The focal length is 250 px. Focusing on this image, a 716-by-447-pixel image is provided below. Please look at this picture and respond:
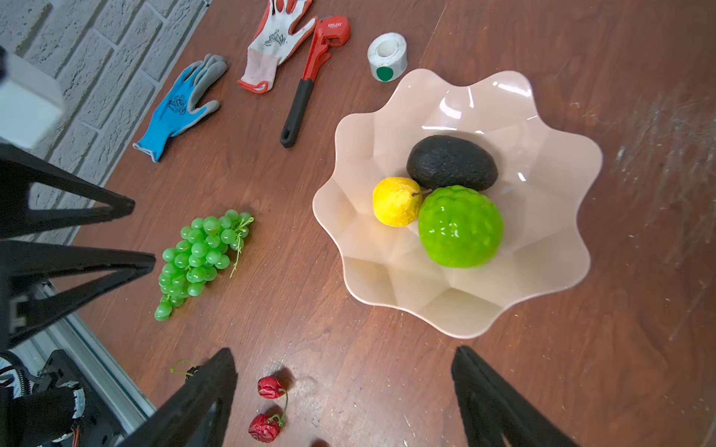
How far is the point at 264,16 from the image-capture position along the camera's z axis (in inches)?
18.63

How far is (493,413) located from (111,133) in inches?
30.70

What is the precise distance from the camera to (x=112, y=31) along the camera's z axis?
509mm

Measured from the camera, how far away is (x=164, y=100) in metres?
0.49

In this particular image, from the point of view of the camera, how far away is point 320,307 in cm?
31.5

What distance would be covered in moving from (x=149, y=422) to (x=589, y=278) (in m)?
0.34

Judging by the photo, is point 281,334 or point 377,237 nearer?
point 377,237

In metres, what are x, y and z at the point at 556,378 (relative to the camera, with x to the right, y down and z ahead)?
(0.196, 0.138, 0.230)

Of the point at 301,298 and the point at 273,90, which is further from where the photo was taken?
the point at 273,90

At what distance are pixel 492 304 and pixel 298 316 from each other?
218 mm

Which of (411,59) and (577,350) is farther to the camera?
(411,59)

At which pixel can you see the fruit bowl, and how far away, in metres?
(522, 142), 0.254 metres

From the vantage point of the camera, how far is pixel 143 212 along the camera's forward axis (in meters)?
0.46

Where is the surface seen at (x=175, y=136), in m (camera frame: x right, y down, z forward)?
(-0.319, -0.146, 0.476)

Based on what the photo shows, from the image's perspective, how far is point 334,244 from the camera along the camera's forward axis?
0.33 metres

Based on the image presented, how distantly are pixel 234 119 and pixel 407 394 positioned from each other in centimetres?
46.7

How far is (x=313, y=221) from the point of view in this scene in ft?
1.14

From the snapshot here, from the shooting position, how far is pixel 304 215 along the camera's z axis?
35.5cm
